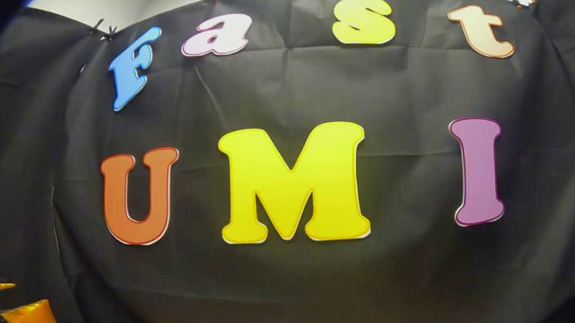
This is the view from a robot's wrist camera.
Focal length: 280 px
How far off is the point at 437,51 from whoever took this picture? In centimetres, please.
=> 67.7 cm
Relative to the point at 244,301, how far back does the point at 247,82 sit? In centimetres, please.
=> 12.1 cm
How far does the point at 247,82 sit from the point at 430,18? In centimetres, please.
=> 62.5 cm
Of the two, the point at 300,2 and the point at 350,317, which one is farther back?
=> the point at 300,2
Please give distance of the point at 437,51 from the point at 350,317. In centimetres, please.
=> 88.9 cm
